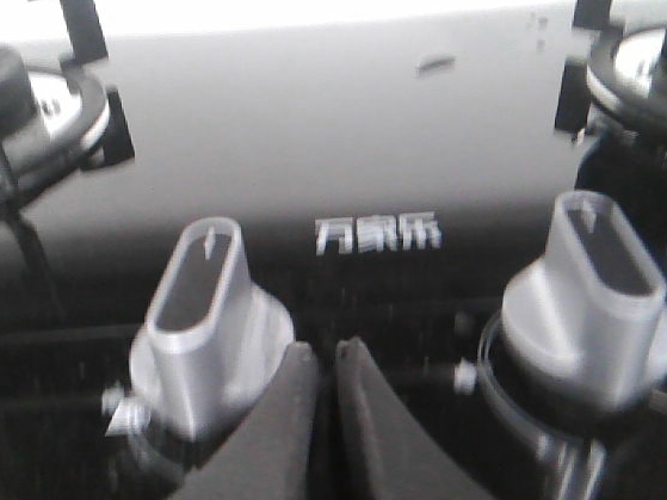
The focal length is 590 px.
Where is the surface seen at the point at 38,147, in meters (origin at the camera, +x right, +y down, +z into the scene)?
(-0.138, -0.048, 0.274)

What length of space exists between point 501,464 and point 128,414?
0.098m

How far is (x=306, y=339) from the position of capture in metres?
0.180

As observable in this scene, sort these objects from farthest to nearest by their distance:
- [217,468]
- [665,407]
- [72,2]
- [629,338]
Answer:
[72,2] > [665,407] > [629,338] > [217,468]

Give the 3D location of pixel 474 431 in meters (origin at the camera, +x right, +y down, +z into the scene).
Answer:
(0.036, 0.046, 0.153)

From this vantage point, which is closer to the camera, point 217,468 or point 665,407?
point 217,468

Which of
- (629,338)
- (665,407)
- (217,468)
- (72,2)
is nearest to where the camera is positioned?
(217,468)

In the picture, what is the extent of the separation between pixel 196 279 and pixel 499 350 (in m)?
0.089

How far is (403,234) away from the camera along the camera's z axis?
22.1 centimetres

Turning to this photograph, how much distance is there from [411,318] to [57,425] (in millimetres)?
105

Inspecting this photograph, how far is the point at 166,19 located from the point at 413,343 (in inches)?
17.35

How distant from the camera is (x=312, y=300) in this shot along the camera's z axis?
0.639 feet

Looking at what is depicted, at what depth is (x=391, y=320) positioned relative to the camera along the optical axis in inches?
7.29

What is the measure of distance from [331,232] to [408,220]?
3.1 cm

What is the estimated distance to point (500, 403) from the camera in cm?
15.9

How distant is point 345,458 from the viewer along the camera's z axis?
0.092 meters

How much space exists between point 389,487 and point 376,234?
0.156 metres

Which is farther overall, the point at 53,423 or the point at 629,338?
the point at 53,423

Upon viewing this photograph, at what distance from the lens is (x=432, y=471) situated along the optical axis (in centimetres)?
7.3

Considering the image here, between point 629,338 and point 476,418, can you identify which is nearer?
point 629,338

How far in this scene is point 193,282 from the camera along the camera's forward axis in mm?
141

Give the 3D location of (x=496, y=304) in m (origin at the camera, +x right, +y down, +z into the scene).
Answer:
(0.052, 0.017, 0.188)

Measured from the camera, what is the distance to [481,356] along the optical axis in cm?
17.2
